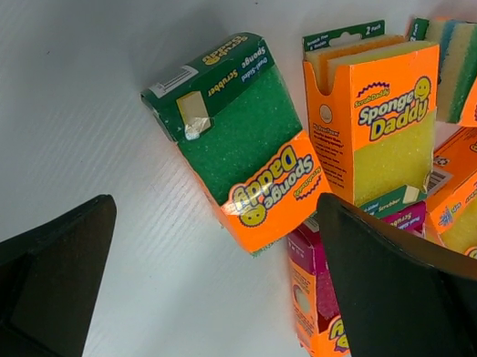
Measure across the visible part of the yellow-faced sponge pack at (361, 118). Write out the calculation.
Actual size ≈ 8.4 cm
Edge pixels: (309, 118), (434, 118)
Apparent size = 434 - 309 = 125 px
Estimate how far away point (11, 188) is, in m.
0.218
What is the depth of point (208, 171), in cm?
20.3
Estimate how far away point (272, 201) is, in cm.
21.9
